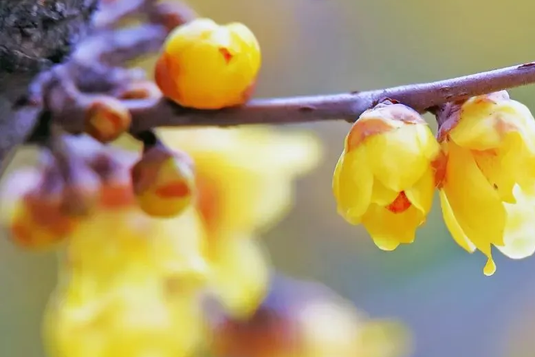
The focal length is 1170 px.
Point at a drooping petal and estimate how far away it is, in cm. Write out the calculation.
Position in the image: (474, 201)
Opposite edges: (450, 142), (489, 254)
Size in pixels = sqrt((489 - 450)**2 + (254 - 142)**2) = 119 px
True size ~ 1.4 cm
Distance = focal length * true size / size in pixels = 1170 * 1.4 / 119 = 13.8 cm
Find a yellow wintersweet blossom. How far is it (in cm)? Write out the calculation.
Position in the image: (495, 175)
Opposite edges: (489, 95), (494, 270)
Size in pixels = sqrt((494 - 489)**2 + (270 - 95)**2) = 175 px
True size ~ 2.0 cm
Distance = focal length * true size / size in pixels = 1170 * 2.0 / 175 = 13.4 cm
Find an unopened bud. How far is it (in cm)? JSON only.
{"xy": [164, 181], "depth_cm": 15.6}
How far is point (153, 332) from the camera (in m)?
0.213
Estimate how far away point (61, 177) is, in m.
0.172
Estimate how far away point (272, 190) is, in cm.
21.9
